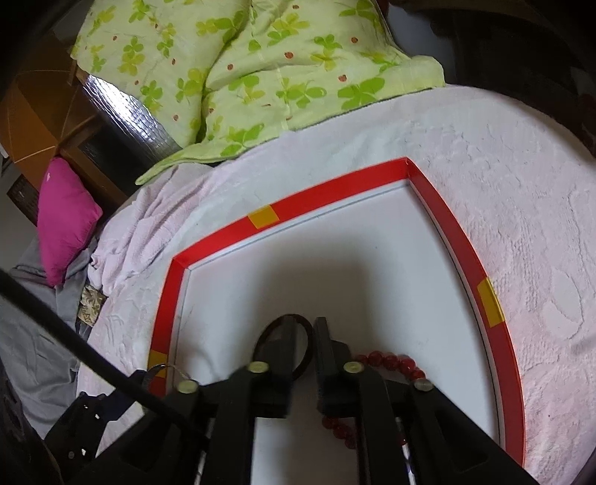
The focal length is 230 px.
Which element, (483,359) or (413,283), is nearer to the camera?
(483,359)

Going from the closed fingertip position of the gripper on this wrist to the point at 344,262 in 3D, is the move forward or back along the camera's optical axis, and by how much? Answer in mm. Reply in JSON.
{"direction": "forward", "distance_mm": 35}

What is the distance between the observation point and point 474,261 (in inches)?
3.96

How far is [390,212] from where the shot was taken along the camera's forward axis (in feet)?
0.552

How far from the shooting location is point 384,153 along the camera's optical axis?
0.222 m

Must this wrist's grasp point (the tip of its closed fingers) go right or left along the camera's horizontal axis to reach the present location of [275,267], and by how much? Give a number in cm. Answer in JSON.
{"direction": "left", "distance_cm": 2.3}

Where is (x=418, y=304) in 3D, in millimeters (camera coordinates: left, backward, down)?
(-71, -126, 25)

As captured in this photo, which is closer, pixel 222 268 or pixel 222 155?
pixel 222 268

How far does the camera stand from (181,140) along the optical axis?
0.561 meters

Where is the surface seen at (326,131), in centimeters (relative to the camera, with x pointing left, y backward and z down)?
(-3.7, -30.9, -20.2)

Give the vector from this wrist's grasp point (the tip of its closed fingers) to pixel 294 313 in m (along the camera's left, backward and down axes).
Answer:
(0.007, -0.031, -0.001)

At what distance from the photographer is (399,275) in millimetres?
141

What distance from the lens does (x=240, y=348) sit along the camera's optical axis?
164 millimetres

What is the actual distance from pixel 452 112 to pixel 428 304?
28.7 centimetres

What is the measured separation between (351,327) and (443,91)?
416 millimetres

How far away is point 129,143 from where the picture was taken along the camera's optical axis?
24.48 inches

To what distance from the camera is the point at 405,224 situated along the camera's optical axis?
15.8 centimetres

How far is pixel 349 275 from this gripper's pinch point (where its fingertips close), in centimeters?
5.1

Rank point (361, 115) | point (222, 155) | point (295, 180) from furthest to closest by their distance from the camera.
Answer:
point (222, 155)
point (361, 115)
point (295, 180)

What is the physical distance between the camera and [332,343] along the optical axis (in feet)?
0.314

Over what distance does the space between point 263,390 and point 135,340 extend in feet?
0.959

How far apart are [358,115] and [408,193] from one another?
0.225 metres

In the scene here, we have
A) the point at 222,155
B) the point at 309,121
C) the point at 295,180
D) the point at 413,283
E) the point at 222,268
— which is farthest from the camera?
the point at 222,155

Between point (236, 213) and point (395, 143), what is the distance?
21.8 cm

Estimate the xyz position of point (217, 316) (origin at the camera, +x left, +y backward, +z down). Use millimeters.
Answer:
(76, -192, 48)

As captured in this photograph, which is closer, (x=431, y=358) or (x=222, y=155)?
(x=431, y=358)

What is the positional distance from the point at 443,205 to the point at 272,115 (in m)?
0.419
